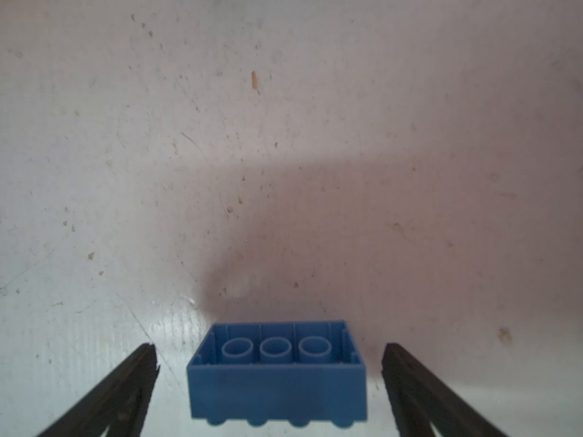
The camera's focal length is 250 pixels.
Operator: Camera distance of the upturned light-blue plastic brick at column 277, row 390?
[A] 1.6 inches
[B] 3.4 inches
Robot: B
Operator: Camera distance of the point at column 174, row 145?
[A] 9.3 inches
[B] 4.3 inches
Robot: B
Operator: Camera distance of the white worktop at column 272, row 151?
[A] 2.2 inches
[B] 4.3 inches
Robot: B
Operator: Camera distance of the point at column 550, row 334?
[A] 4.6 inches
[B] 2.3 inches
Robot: A
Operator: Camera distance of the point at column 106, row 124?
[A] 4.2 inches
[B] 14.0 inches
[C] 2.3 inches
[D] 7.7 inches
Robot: A
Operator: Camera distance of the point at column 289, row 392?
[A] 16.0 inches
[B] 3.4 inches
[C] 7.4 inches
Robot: B
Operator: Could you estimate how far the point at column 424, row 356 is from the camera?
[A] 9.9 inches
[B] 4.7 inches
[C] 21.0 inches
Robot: B
